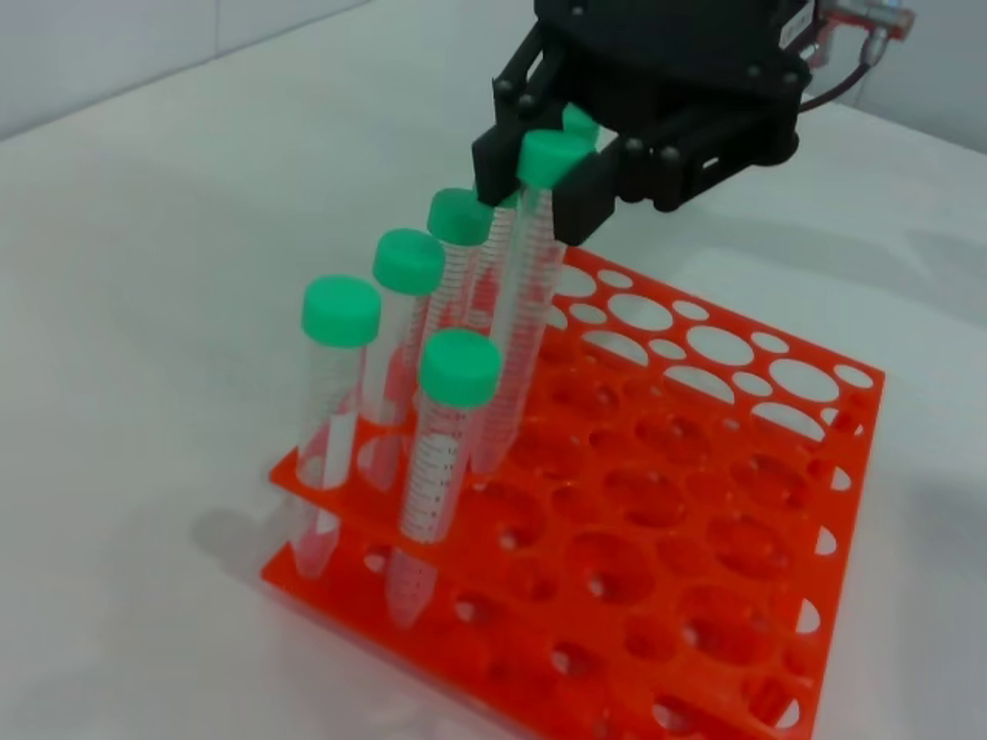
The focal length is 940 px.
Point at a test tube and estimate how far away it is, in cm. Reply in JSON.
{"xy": [549, 153], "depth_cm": 27.8}
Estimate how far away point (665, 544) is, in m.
0.307
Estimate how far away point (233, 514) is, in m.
0.339
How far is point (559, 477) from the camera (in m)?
0.320
